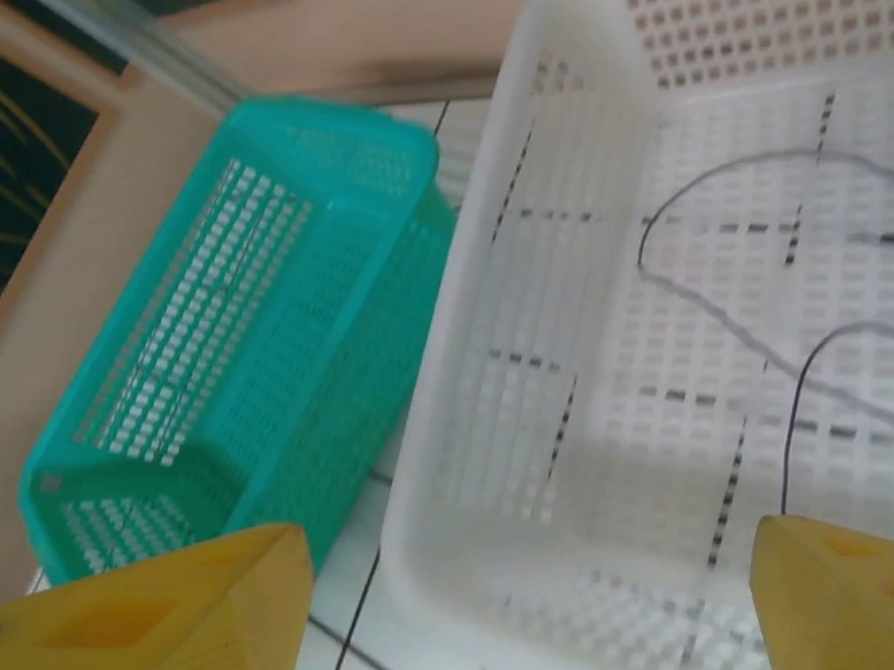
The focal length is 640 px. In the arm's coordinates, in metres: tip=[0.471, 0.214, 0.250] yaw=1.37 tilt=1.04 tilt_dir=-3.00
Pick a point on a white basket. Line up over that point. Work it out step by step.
White basket: pixel (589, 469)
Spot straight below the gripper: (803, 616)
Error right in the image ≈ -0.094 m
Error up in the image ≈ 0.077 m
Image right, in the arm's axes = (cos(yaw), sin(yaw)) = (cos(1.37), sin(1.37)) = (0.199, 0.980)
Image up, in the arm's axes = (-sin(yaw), cos(yaw)) = (-0.980, 0.199)
Move = error right × image right + error up × image up = -0.094 × (0.199, 0.980) + 0.077 × (-0.980, 0.199) = (-0.094, -0.077) m
Goal = tip + move = (0.471, 0.214) + (-0.094, -0.077) = (0.377, 0.137) m
Distance to move = √((-0.094)² + (-0.077)²) = 0.122 m
Lined up before moving (within 0.02 m)? 0.122 ≥ 0.02, so no
